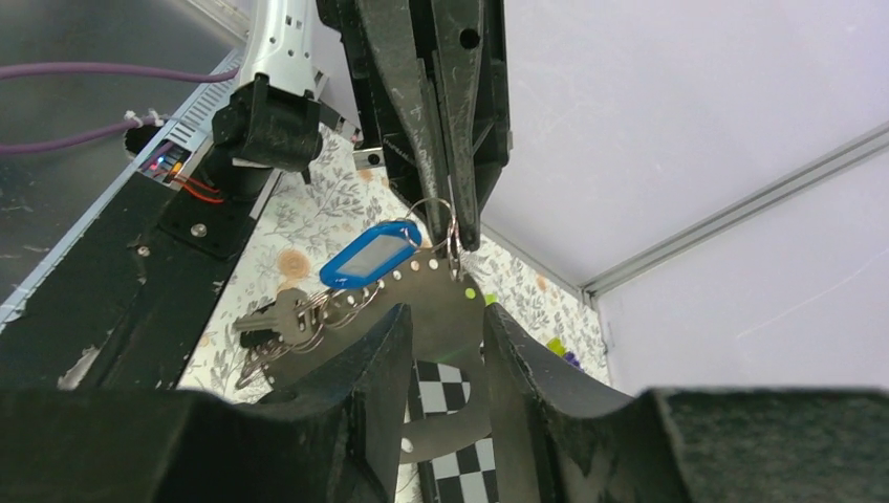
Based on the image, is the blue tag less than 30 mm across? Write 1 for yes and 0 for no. 1
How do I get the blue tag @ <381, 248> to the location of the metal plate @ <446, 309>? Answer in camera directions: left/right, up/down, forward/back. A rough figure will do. Right: 22 mm; down: 22 mm; forward: 12 mm.
